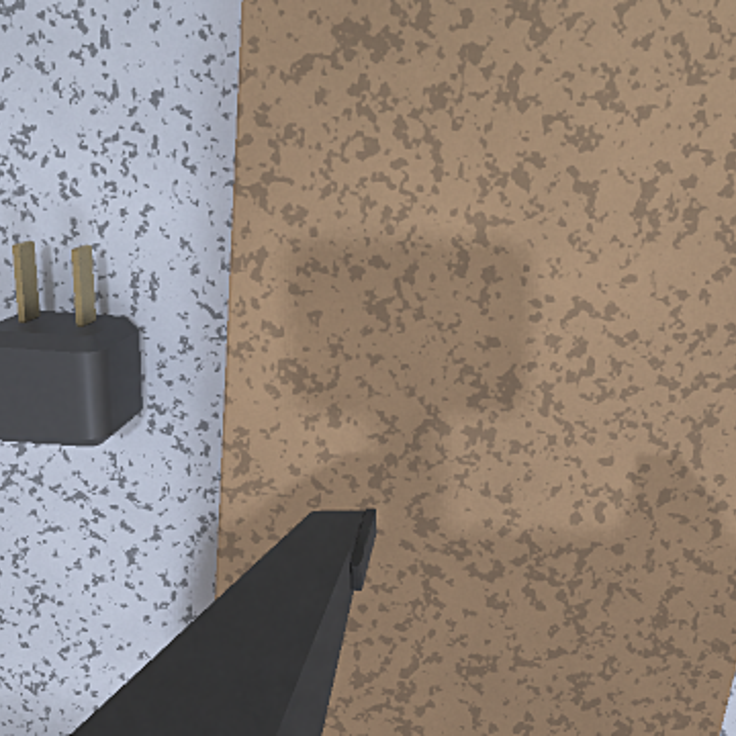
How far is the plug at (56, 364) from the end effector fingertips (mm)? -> Approx. 119mm.
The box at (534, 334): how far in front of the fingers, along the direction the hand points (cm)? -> Approx. 6.5cm.
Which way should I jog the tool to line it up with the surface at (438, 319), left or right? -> Left.
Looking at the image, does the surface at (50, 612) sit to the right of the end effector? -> No.
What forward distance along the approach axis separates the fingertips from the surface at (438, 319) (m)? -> Approx. 0.065m.
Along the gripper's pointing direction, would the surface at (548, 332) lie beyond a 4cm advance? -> Yes.
